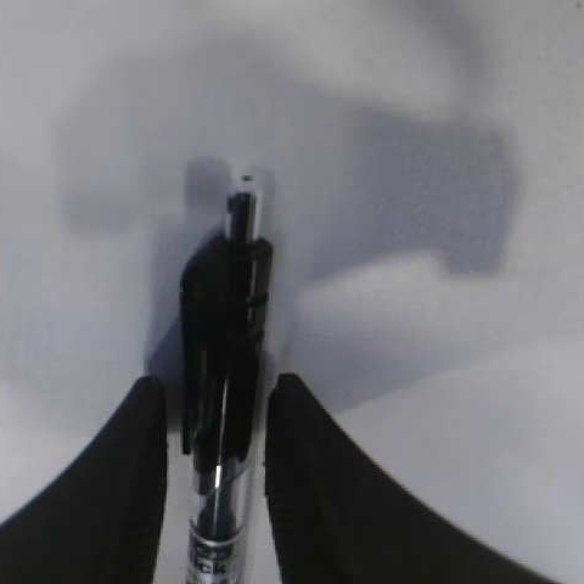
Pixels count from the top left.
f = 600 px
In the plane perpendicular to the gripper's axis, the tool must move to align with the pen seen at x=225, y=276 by zero centimetres right and three centimetres up.
